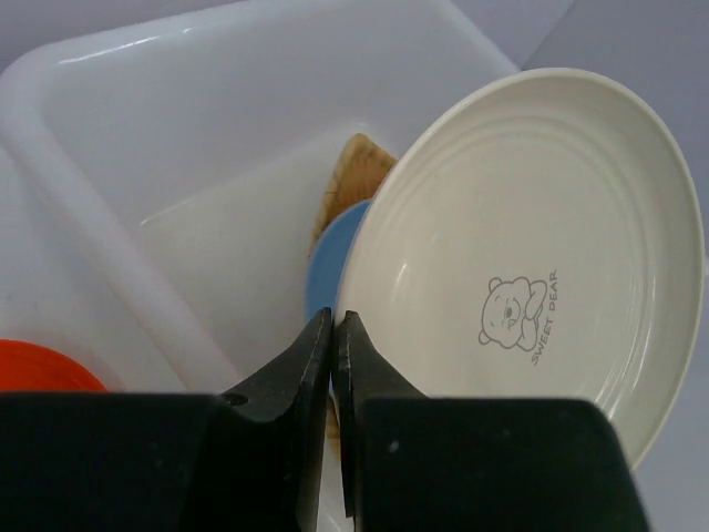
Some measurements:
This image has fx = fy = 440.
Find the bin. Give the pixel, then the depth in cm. (222,89), 29cm
